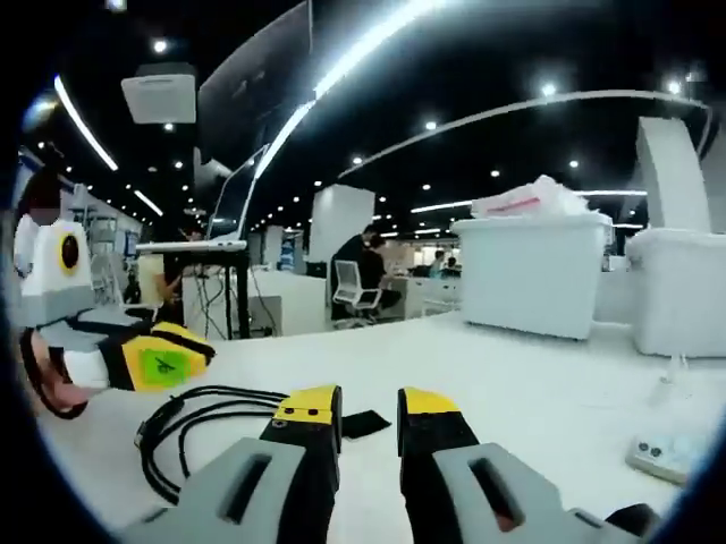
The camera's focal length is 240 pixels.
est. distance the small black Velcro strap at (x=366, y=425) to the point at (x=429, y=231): 5261 mm
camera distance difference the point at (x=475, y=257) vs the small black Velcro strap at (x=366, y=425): 393 mm
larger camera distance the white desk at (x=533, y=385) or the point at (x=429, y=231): the point at (x=429, y=231)
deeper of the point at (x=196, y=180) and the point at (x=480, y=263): the point at (x=196, y=180)
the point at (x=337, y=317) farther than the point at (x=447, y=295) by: 792 mm
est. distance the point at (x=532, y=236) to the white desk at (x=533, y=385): 344 mm
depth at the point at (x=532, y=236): 453 mm
